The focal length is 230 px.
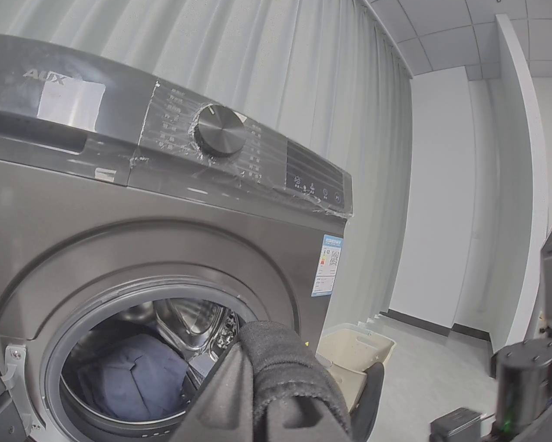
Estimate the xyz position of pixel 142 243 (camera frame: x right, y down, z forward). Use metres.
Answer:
(-0.137, 0.023, 0.208)

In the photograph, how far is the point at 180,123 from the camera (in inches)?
8.20

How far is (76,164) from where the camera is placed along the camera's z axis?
15.0 cm

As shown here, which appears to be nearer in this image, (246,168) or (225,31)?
(246,168)

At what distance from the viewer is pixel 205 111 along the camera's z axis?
21.6cm

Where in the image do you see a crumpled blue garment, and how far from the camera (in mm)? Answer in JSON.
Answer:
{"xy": [129, 385], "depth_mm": 342}

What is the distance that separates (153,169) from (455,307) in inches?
103.16

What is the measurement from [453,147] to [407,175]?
2.034 feet

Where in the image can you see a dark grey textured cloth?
(283, 364)

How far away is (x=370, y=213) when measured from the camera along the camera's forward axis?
5.457ft

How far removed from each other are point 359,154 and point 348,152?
147 mm

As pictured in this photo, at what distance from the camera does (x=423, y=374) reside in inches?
43.89

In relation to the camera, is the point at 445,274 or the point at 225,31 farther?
the point at 445,274

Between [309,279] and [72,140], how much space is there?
37.0 cm

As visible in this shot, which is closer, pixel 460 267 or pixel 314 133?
pixel 314 133

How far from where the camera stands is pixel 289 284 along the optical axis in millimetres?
345

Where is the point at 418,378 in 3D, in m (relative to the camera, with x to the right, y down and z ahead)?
(0.880, 0.935, 1.073)

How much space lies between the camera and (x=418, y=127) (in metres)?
2.319

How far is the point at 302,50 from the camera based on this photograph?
107.2cm

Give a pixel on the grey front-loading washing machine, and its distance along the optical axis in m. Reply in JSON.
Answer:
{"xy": [123, 212], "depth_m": 0.184}
